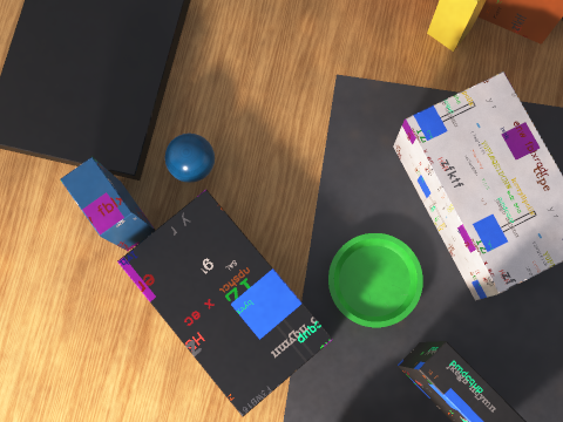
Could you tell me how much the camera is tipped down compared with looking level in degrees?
80 deg
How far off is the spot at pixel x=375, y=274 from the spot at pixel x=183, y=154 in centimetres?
19 cm
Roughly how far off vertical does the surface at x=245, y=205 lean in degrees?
90 deg
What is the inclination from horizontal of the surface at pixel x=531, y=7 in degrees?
90 deg
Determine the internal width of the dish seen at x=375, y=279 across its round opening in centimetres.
7 cm
